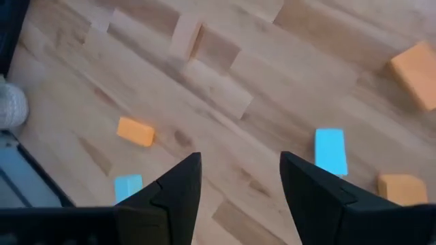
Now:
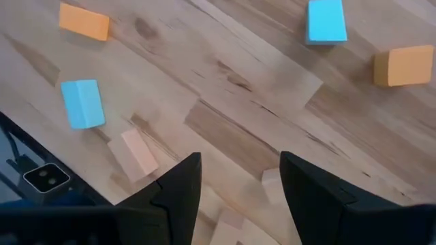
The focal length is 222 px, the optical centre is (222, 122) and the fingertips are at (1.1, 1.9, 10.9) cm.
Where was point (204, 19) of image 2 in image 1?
[229, 135]
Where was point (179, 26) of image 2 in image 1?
[207, 138]
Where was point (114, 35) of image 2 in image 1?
[158, 142]
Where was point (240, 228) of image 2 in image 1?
out of view
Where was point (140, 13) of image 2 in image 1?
[179, 128]
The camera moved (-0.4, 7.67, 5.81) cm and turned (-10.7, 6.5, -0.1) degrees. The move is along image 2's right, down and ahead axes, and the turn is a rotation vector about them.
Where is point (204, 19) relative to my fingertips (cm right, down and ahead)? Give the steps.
Same point in image 1: (229, 135)
Lens distortion: small
Without the rotation = (229, 135) rotated by (10.7, -6.5, 0.1) degrees = (204, 93)
Shift in y = 93 - 19 = 74 px
Pixels from centre = 93 - 122 = -29 px
Depth = (focal length * move down - pixels from centre * move ahead) / shift = (222 * 7.67 - (-29) * 5.81) / 74 = (1702.74 - (-168.49)) / 74 = 1871.23 / 74 = 25.3 cm
Right of the camera ≈ -2.1 cm
Down from the camera ≈ -11.9 cm
Offset = (right, down, depth) - fingertips = (-2.1, -11.9, 25.3) - (1.1, 1.9, 10.9) = (-3.2, -13.8, 14.4) cm
Between the fingers? no
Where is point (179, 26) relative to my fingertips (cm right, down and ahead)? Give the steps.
Same point in image 1: (207, 138)
Lens distortion: small
Without the rotation = (207, 138) rotated by (10.7, -6.5, 0.1) degrees = (181, 96)
Shift in y = 96 - 26 = 70 px
Pixels from centre = 96 - 122 = -26 px
Depth = (focal length * move down - pixels from centre * move ahead) / shift = (222 * 7.67 - (-26) * 5.81) / 70 = (1702.74 - (-151.06)) / 70 = 1853.8 / 70 = 26.5 cm
Right of the camera = (x - centre x) * depth / focal length = (179 - 222) * 26.5 / 222 = -5.1 cm
Down from the camera = (y - centre y) * depth / focal length = (26 - 122) * 26.5 / 222 = -11.5 cm
Offset = (right, down, depth) - fingertips = (-5.1, -11.5, 26.5) - (1.1, 1.9, 10.9) = (-6.2, -13.4, 15.6) cm
Between the fingers? no
